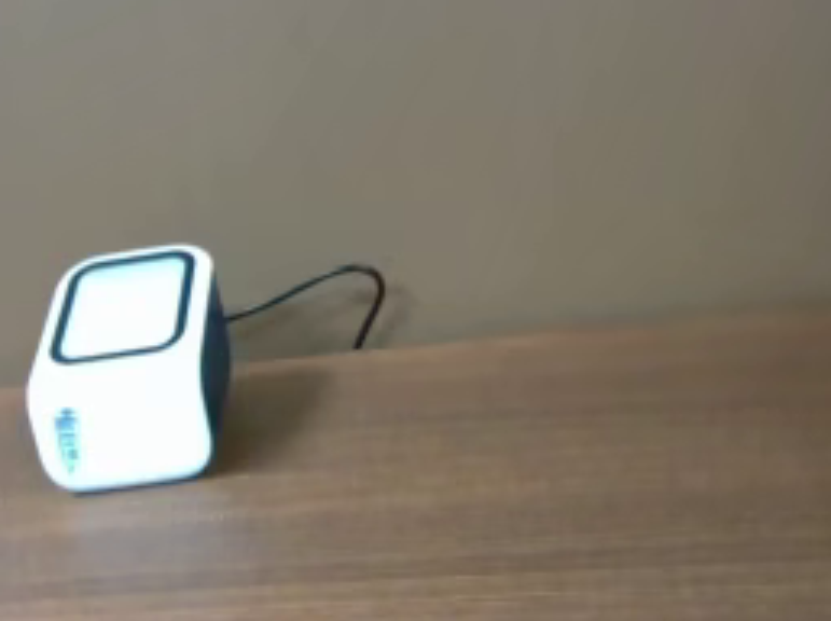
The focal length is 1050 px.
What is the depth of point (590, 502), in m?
0.462
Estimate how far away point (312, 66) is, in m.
0.591
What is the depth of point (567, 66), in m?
0.578
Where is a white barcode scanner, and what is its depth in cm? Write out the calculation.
Location: (137, 357)
Opposite edges: (30, 382), (229, 355)
Size in the image = √((229 − 30)² + (382 − 355)²) = 201 px
Real size ≈ 9.8 cm
Distance from the camera = focal length × real size ÷ size in the image = 1050 × 9.8 ÷ 201 = 51.2 cm
